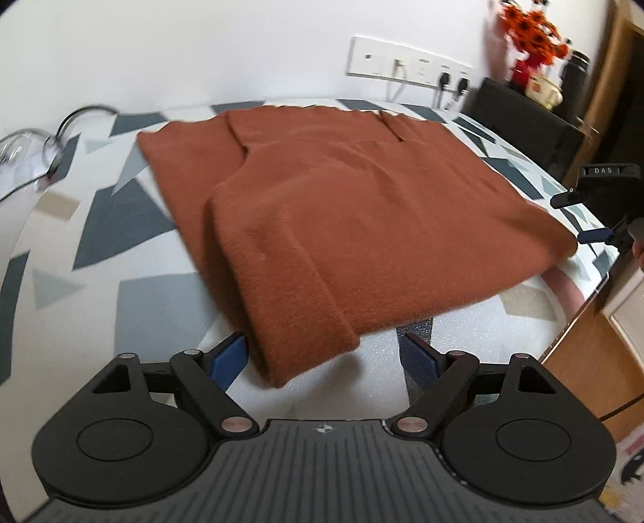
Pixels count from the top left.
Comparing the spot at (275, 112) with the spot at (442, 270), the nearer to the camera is the spot at (442, 270).
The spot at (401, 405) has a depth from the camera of 7.0 in.
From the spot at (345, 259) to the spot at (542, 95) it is 30.3 in.
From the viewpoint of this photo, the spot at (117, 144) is 13.9 in away.
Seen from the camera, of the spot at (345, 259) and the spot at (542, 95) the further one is the spot at (542, 95).
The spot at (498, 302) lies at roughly 10.0 in from the camera.
